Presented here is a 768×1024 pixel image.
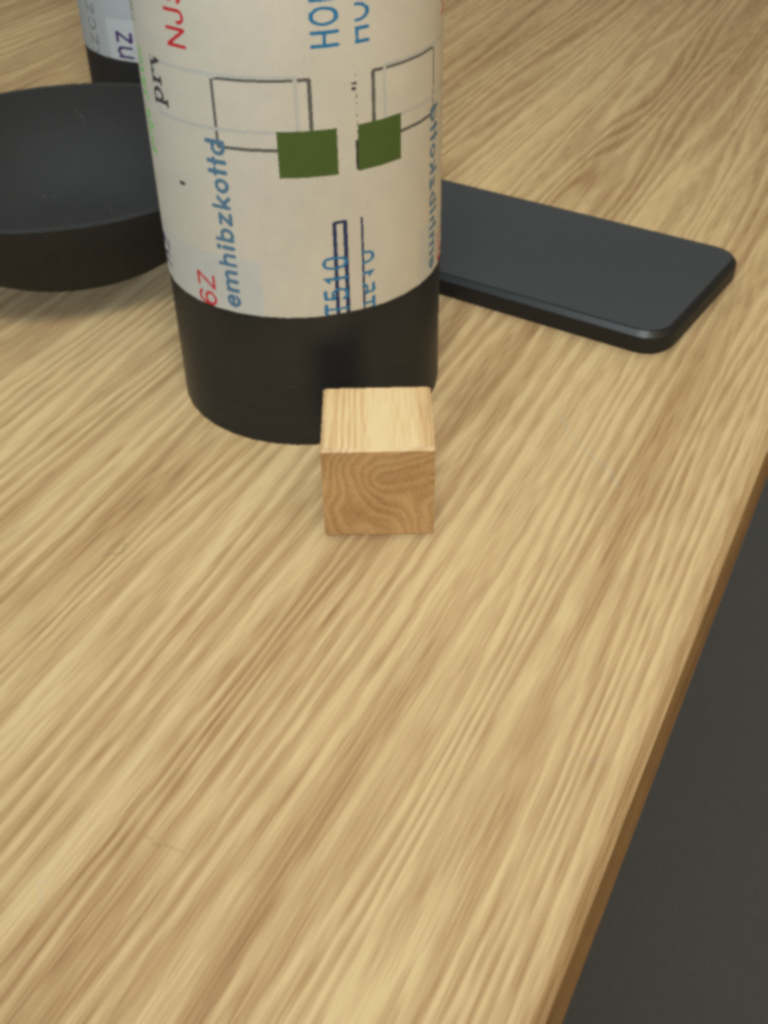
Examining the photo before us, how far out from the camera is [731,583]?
5.156 feet

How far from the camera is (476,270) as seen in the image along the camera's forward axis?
0.377 metres

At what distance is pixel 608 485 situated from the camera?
29.8 cm

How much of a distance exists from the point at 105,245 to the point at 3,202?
105mm

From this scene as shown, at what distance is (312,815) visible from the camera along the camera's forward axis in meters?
0.219

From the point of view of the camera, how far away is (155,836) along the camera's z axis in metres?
0.216

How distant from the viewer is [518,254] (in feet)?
1.264

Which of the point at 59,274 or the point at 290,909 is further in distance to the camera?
the point at 59,274

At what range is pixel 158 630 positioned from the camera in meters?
0.259

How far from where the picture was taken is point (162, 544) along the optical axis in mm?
283

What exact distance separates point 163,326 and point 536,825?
0.713 ft

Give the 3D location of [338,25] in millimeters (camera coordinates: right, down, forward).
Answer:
(-10, -106, 247)

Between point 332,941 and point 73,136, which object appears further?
point 73,136

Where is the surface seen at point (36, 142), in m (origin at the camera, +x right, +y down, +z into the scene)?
(-0.134, -0.142, 0.437)

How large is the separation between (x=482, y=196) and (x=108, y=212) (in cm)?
14.1

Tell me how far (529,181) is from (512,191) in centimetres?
1.2

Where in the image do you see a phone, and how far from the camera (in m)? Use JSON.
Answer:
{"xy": [575, 269], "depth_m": 0.376}
